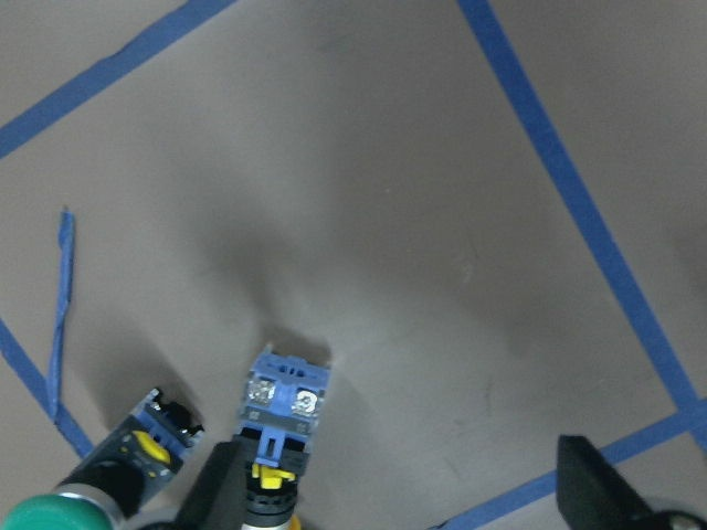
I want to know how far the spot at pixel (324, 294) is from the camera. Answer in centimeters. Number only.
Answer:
21.3
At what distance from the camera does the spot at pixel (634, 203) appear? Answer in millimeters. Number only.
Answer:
199
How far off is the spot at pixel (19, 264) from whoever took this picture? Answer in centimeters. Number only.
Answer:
21.7
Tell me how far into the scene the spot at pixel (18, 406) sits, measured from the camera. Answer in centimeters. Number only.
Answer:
23.0
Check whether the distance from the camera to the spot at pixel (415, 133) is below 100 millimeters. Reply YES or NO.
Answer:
NO.
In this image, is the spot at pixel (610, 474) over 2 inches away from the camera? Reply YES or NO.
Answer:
YES.
